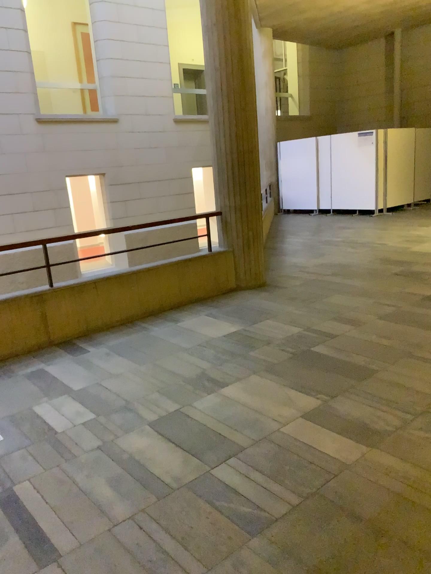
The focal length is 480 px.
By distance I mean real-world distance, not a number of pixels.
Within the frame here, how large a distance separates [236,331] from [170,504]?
7.26ft

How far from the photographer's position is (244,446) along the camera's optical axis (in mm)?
2463

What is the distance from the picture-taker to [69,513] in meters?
2.07

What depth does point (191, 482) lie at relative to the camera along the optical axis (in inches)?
87.0

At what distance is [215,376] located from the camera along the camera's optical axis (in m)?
3.33

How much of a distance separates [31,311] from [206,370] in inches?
66.2

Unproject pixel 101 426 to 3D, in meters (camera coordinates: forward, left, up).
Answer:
(2.77, 0.66, -0.84)

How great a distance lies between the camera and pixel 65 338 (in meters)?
4.31

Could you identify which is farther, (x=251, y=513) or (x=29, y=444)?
(x=29, y=444)

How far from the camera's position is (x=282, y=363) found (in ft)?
11.3

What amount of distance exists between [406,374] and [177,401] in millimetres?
1486

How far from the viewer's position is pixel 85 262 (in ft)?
14.8

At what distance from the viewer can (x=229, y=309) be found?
191 inches

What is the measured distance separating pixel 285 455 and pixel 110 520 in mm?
873

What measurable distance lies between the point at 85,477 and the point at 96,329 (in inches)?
90.4

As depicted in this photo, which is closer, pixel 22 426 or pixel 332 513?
pixel 332 513

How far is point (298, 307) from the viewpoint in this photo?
15.5 feet

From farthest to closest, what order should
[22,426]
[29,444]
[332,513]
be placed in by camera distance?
[22,426] → [29,444] → [332,513]

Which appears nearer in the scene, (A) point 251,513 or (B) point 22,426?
(A) point 251,513

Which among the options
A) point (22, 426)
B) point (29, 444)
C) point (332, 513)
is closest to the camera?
point (332, 513)

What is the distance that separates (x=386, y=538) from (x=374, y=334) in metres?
2.21

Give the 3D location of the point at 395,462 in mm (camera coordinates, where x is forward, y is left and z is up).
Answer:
(2248, -848, -852)

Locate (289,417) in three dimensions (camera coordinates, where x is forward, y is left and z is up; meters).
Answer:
(2.71, -0.43, -0.77)
